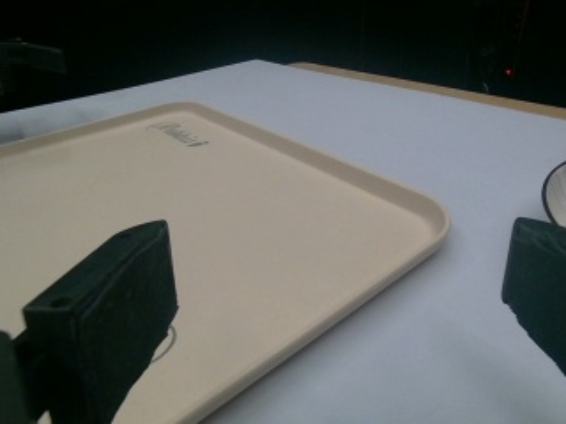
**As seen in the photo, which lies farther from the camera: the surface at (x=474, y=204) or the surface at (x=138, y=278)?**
Of the two, the surface at (x=474, y=204) and the surface at (x=138, y=278), the farther is the surface at (x=474, y=204).

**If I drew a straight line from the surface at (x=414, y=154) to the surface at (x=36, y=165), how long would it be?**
The estimated distance from the surface at (x=36, y=165) to the surface at (x=414, y=154) is 340 millimeters.

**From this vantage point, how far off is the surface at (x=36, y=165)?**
Relative to the camera, the surface at (x=36, y=165) sits at a depth of 366 millimeters.

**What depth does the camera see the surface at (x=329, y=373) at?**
The image puts the surface at (x=329, y=373) at a depth of 152 millimeters.

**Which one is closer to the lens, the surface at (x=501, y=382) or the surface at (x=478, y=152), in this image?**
Of the surface at (x=501, y=382) and the surface at (x=478, y=152), the shallower in depth is the surface at (x=501, y=382).

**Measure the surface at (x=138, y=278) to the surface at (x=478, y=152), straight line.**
The real-world distance between the surface at (x=138, y=278) and the surface at (x=478, y=152) is approximately 304 millimeters.

